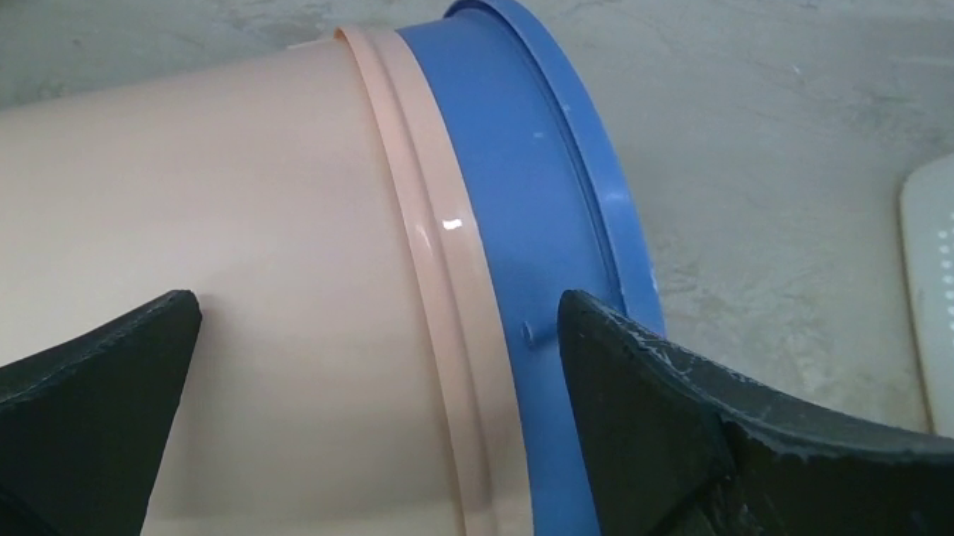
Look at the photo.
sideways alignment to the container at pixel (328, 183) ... left 1.5 cm
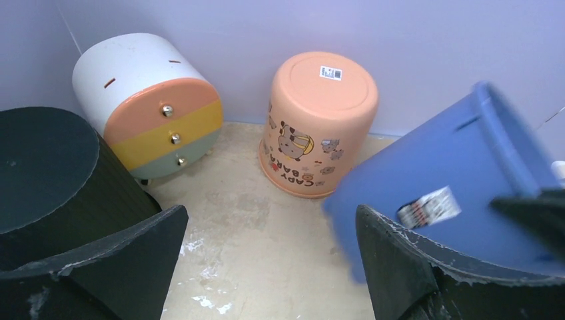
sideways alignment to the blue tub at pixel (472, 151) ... right 19.4 cm
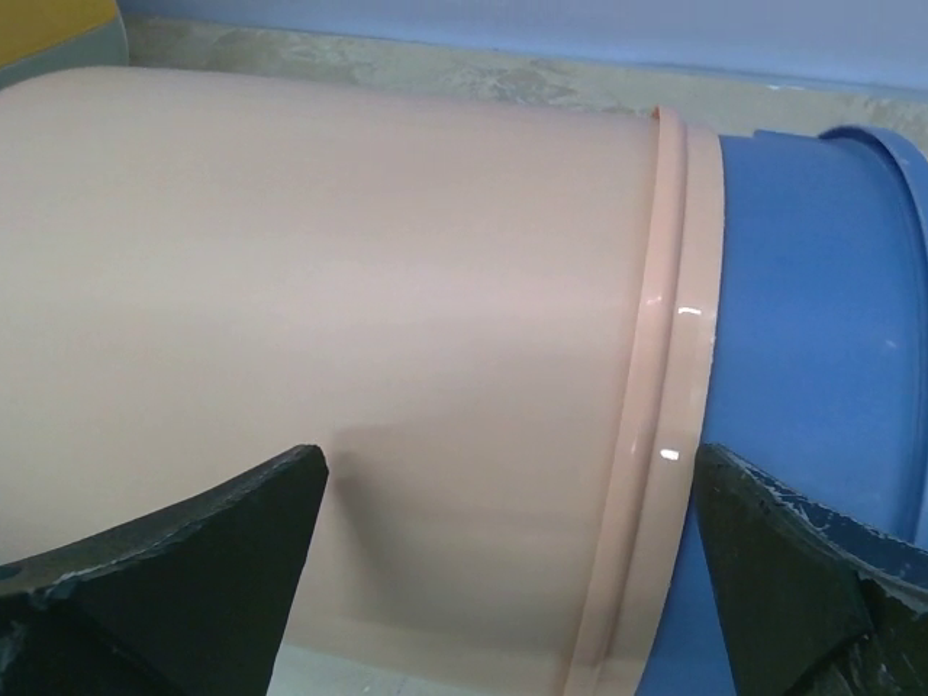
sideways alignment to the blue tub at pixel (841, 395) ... right 7.9 cm
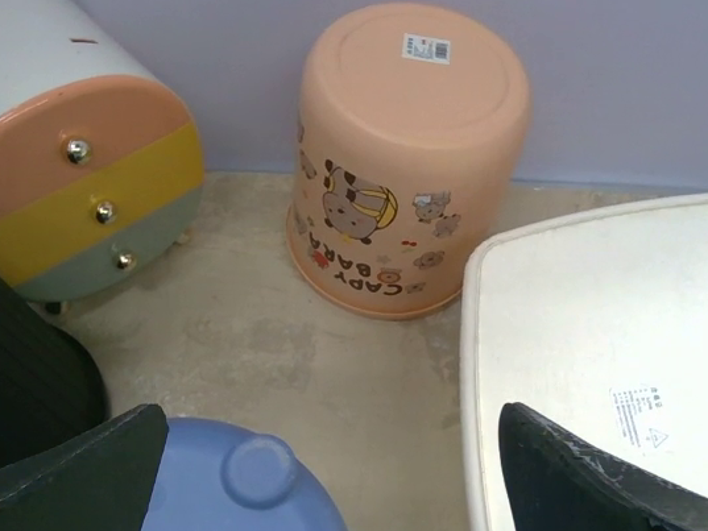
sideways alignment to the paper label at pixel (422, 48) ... right 6.1 cm
